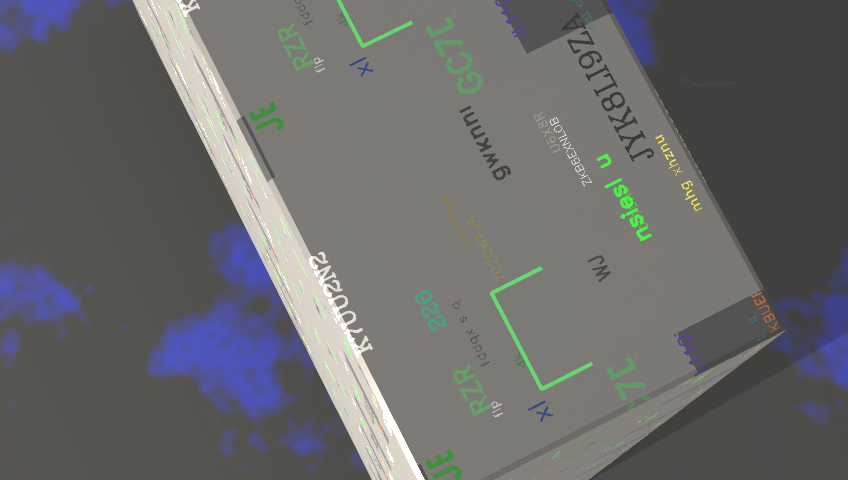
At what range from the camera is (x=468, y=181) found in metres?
0.261

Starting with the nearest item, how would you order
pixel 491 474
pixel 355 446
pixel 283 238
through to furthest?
pixel 491 474
pixel 283 238
pixel 355 446

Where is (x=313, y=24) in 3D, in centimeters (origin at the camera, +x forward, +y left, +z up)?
(26.5, 1.5, 3.0)

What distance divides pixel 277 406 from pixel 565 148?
31.9cm

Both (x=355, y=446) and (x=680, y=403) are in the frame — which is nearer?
(x=680, y=403)

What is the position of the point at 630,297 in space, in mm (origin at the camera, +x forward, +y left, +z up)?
(258, -28, -8)

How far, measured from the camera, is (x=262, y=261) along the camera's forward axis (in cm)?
57.6

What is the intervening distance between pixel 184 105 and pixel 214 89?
0.302 m

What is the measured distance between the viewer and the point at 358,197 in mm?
261

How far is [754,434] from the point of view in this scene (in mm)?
569

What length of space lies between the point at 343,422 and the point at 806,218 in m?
0.152

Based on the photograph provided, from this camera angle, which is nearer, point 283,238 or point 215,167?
point 283,238

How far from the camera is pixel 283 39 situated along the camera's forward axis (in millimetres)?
265

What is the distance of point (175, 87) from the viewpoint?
584mm

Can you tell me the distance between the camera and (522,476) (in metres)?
0.290

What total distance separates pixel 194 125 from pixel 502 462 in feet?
1.128

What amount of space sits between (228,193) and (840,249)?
18.5 centimetres

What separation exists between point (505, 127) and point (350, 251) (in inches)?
1.07

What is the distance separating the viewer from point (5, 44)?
59.0cm

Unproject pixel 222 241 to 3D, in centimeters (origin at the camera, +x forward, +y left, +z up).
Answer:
(57.8, 6.0, 0.0)

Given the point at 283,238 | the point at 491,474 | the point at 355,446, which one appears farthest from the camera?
the point at 355,446

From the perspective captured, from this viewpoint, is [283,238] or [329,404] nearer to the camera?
[283,238]

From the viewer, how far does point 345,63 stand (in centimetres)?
26.4
